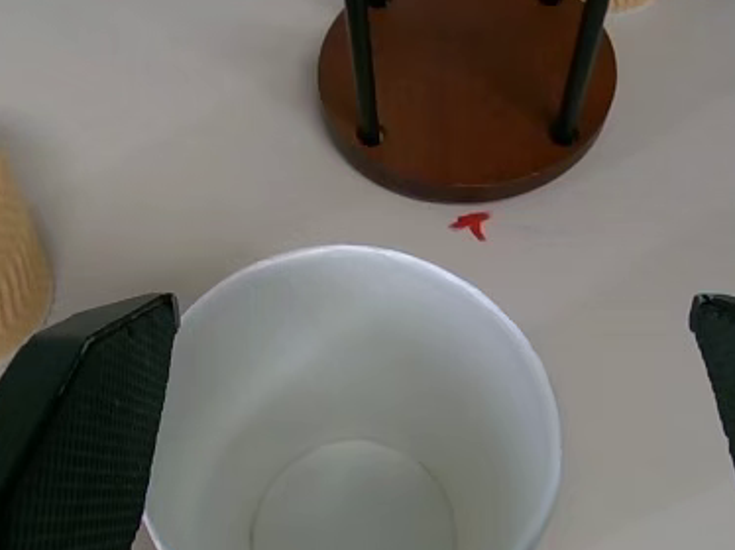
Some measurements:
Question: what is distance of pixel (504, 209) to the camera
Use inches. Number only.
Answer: 10.2

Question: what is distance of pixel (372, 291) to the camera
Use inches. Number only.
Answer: 6.3

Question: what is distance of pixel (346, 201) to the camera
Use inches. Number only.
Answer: 10.3

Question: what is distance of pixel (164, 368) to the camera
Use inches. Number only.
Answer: 3.9

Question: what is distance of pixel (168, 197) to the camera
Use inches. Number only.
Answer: 10.5

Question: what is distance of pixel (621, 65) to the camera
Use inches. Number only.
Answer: 11.6

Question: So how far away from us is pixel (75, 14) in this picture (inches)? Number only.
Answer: 12.4

